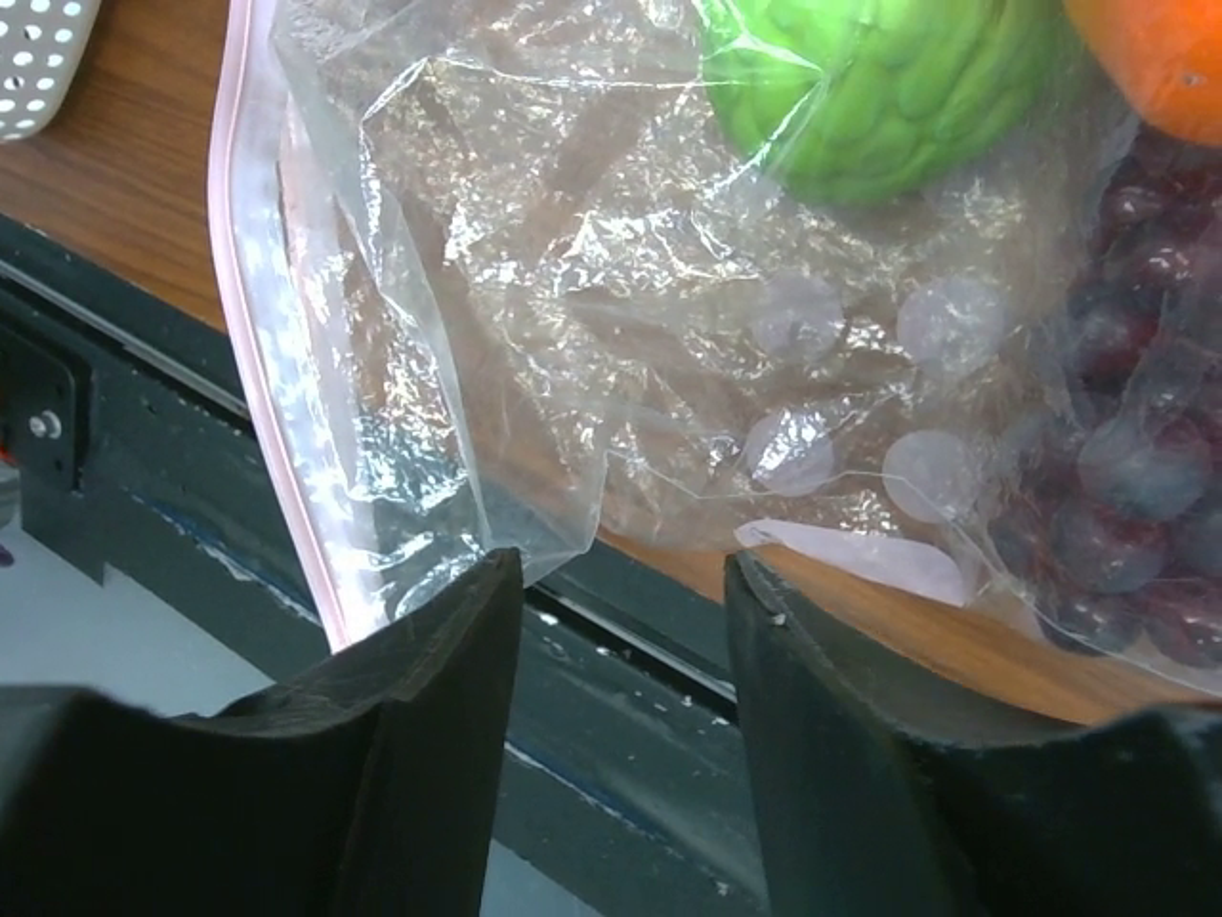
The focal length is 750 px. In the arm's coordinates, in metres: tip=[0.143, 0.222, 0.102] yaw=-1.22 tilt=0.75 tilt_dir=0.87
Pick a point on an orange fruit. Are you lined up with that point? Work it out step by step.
Orange fruit: at (1159, 46)
Going straight down, the gripper lands at: (747, 463)
Gap right in the picture ≈ 0.081 m
Gap up in the picture ≈ 0.087 m
Picture right, in the arm's axes = (cos(yaw), sin(yaw)) = (cos(-1.22), sin(-1.22)) = (0.344, -0.939)
Picture up, in the arm's axes = (-sin(yaw), cos(yaw)) = (0.939, 0.344)
Move = gap right × picture right + gap up × picture up = 0.081 × (0.344, -0.939) + 0.087 × (0.939, 0.344) = (0.110, -0.046) m
New position = tip + move = (0.143, 0.222) + (0.110, -0.046) = (0.253, 0.176) m
Length of the move = √(0.110² + (-0.046)²) = 0.119 m
Lined up (within 0.02 m)? 0.119 ≥ 0.02, so no
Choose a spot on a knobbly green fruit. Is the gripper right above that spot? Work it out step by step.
Knobbly green fruit: at (854, 100)
Going straight down, the gripper lands at: (747, 463)
Gap right in the picture ≈ 0.036 m
Gap up in the picture ≈ 0.086 m
Picture right, in the arm's axes = (cos(yaw), sin(yaw)) = (cos(-1.22), sin(-1.22)) = (0.344, -0.939)
Picture up, in the arm's axes = (-sin(yaw), cos(yaw)) = (0.939, 0.344)
Move = gap right × picture right + gap up × picture up = 0.036 × (0.344, -0.939) + 0.086 × (0.939, 0.344) = (0.093, -0.004) m
New position = tip + move = (0.143, 0.222) + (0.093, -0.004) = (0.236, 0.218) m
Length of the move = √(0.093² + (-0.004)²) = 0.093 m
Lined up (within 0.02 m)? 0.093 ≥ 0.02, so no
